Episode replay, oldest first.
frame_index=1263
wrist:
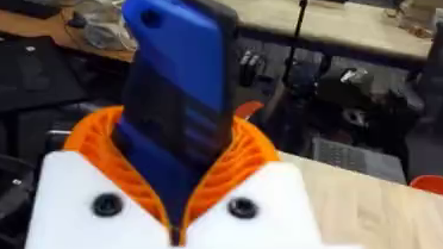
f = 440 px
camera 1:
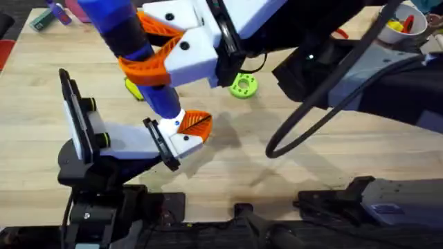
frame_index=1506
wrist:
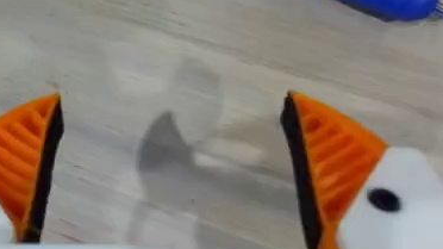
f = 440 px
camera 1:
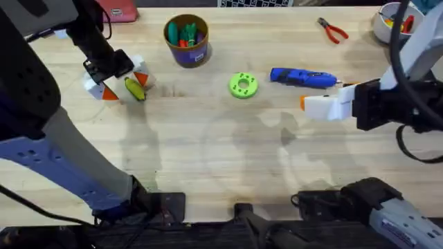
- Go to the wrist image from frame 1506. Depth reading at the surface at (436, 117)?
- Maybe 0.39 meters.
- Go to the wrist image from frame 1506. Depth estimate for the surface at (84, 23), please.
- 0.39 meters from the camera.
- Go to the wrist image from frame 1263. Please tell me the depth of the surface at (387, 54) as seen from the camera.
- Approximately 1.97 meters.
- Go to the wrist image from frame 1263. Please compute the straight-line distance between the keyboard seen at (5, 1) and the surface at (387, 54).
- 1.59 meters
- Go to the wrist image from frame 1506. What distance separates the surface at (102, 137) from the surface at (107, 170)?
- Around 0.03 meters.
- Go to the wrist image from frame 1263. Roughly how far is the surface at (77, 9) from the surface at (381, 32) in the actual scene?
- About 1.50 meters.
